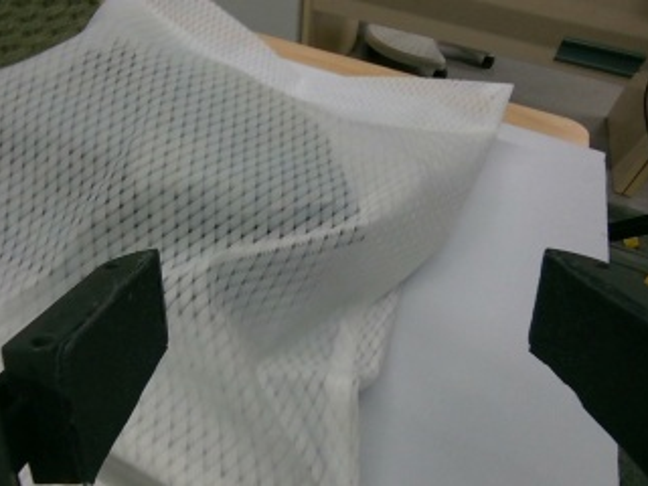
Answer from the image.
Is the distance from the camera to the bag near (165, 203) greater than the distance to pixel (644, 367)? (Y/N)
Y.

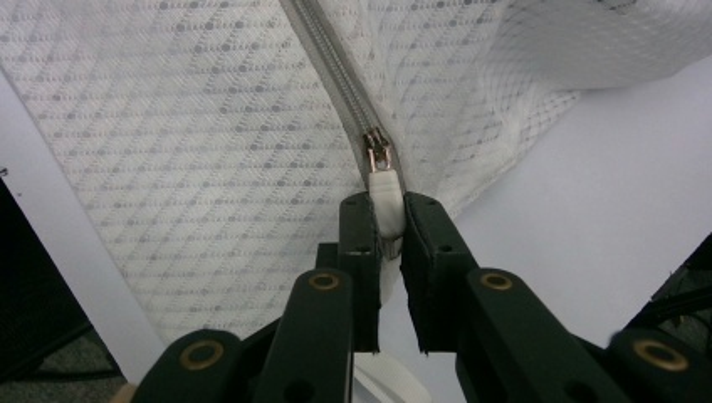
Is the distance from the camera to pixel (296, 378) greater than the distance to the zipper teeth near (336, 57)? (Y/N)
N.

